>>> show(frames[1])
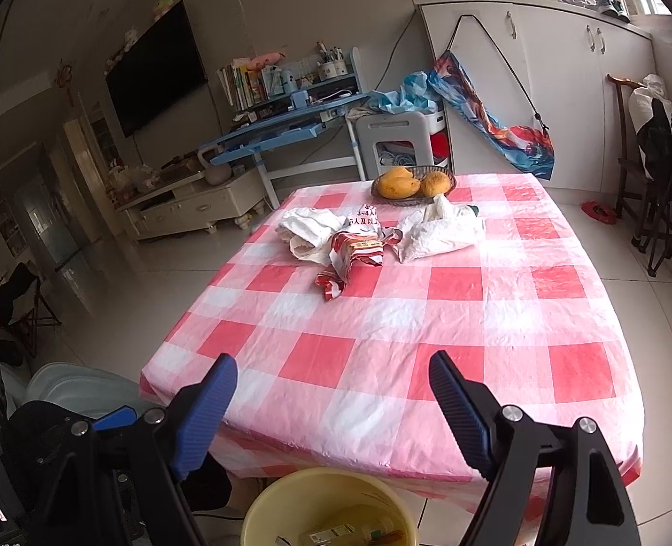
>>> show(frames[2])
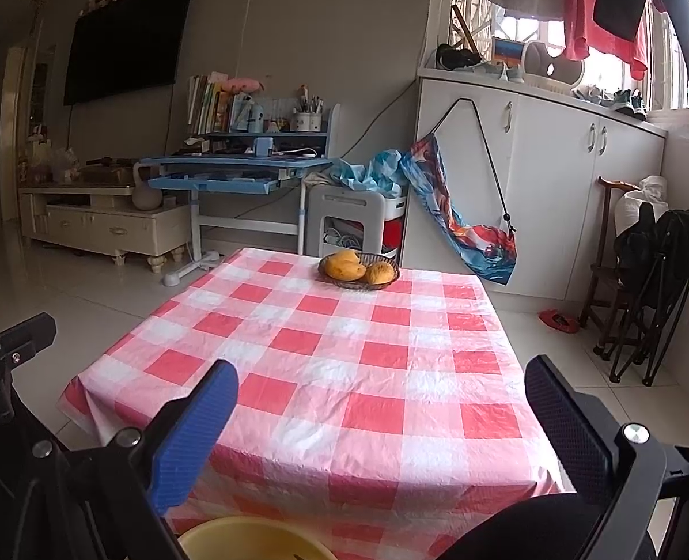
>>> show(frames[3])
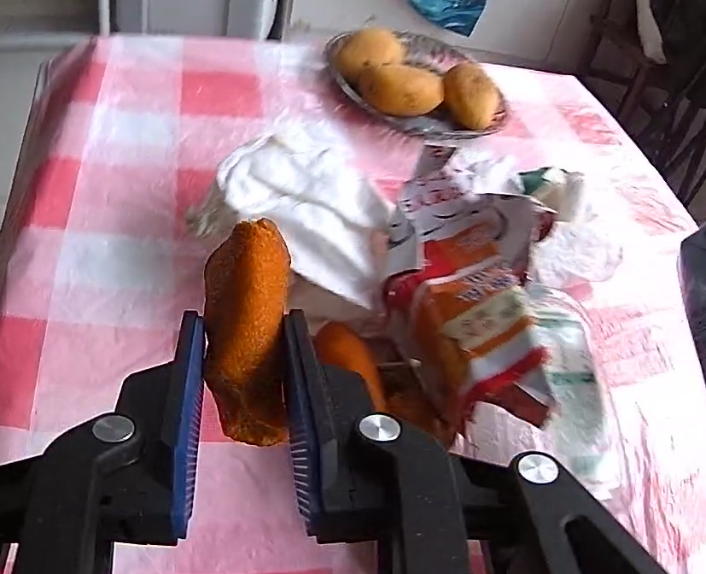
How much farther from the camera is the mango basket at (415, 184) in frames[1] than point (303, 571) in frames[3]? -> 261 mm
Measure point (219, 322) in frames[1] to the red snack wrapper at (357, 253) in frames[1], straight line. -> 178 mm
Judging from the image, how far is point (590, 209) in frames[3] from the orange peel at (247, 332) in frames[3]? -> 253 mm
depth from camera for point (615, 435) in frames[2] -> 61 mm
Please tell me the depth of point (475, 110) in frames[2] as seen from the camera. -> 1189 mm
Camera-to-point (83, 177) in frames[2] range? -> 1668 mm
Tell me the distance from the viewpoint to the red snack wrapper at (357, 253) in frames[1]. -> 273 mm
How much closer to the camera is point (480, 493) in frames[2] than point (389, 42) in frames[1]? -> 808 mm
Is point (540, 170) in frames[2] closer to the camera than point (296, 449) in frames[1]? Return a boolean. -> false
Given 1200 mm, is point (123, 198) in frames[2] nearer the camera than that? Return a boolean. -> false
